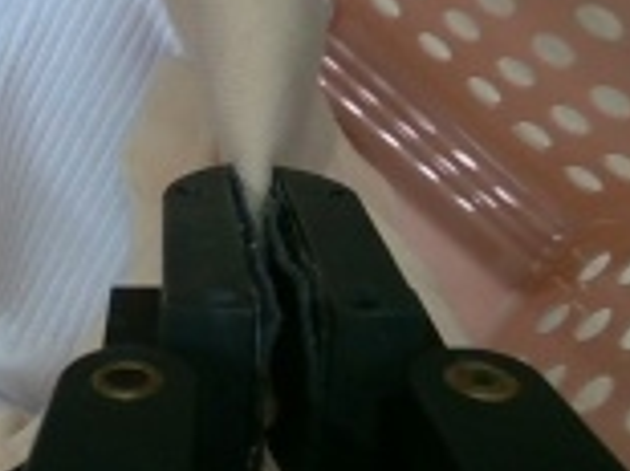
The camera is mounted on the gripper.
Q: Checking: how far is pixel [38, 119] from the beige sock near [245, 38]? Use cm. A rough figure will do. Return JSON.
A: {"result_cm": 7}
Q: Who's closer to the camera, the beige sock near [245, 38] or pixel [477, 200]? Return JSON.
A: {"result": "beige sock near [245, 38]"}
Q: Does the camera see pixel [38, 119] at a greater distance than pixel [294, 367]? Return JSON.
A: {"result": true}
Q: How far is pixel [416, 205] from where the picture was taken? Use cm. A rough figure will do. Return JSON.
A: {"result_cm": 22}
Q: How far from the camera would you say the basket near [611, 168] is? Use cm. A rough figure will do. Return JSON.
A: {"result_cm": 20}
